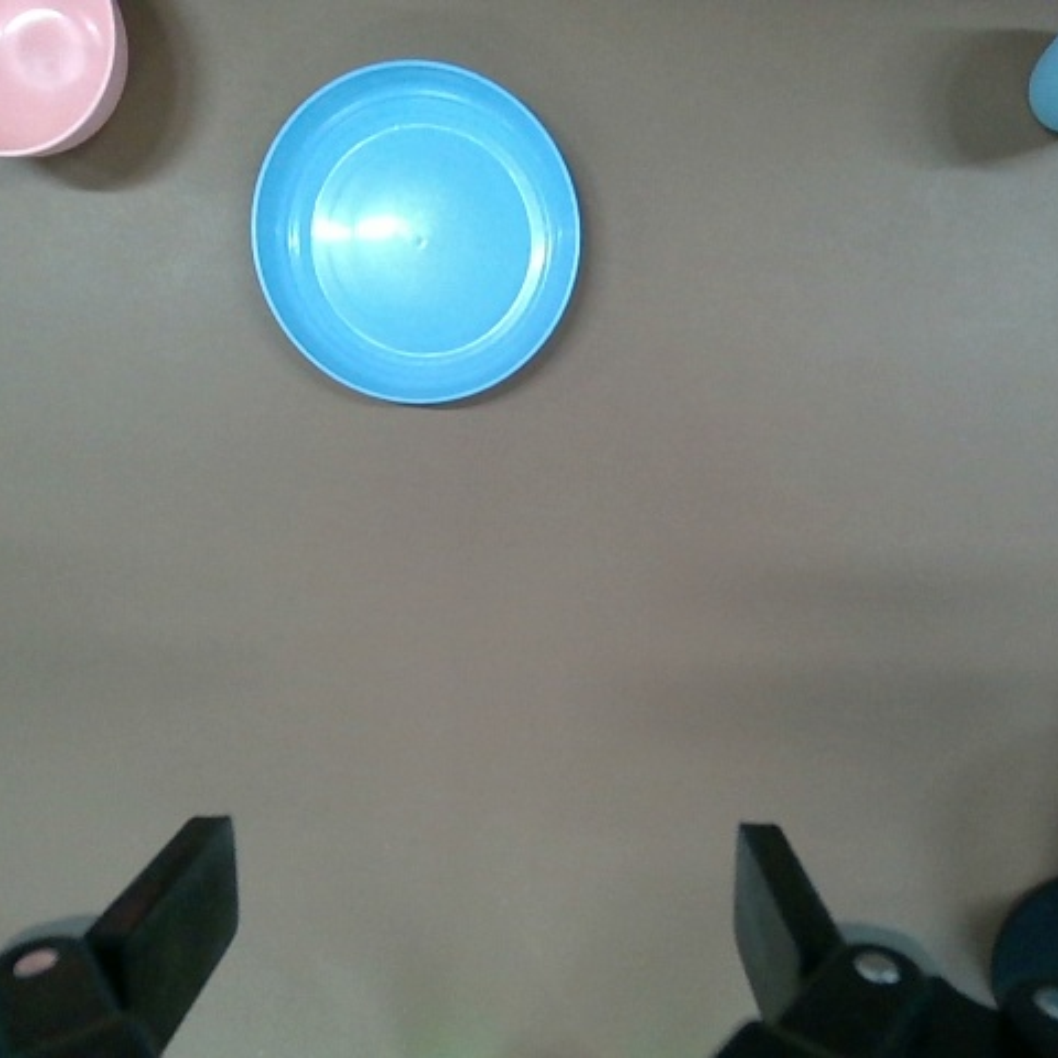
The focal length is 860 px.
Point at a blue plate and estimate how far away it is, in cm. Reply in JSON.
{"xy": [415, 214], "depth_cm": 52.9}
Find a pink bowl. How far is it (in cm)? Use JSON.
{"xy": [12, 78], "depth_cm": 50.9}
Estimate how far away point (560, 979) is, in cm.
64.5
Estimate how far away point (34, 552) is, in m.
0.578
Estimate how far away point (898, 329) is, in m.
0.548
